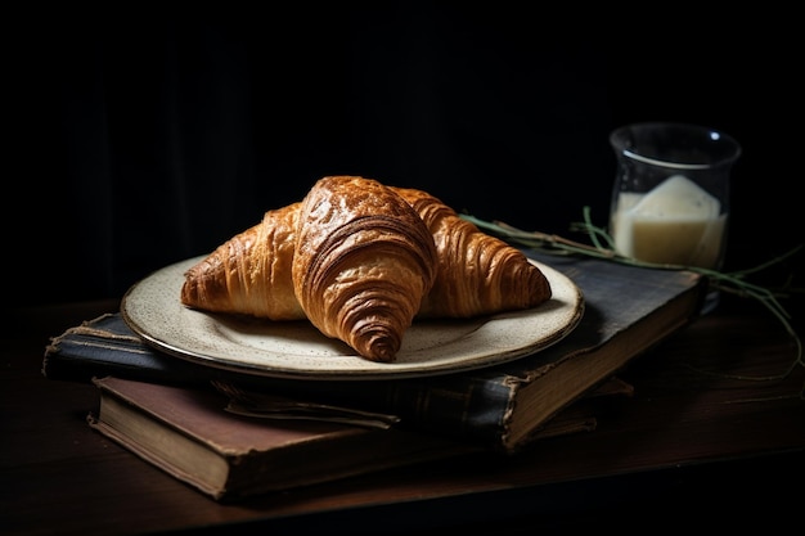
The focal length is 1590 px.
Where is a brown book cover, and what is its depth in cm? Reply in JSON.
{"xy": [277, 435], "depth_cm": 75.3}
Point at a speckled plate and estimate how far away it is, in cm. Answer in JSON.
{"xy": [333, 354], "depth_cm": 82.9}
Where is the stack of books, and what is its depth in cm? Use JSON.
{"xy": [367, 415], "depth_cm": 76.8}
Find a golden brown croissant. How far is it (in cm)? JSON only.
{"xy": [361, 264], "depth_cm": 81.7}
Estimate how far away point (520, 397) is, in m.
0.78
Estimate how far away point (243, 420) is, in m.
0.77
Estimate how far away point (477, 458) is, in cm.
79.3
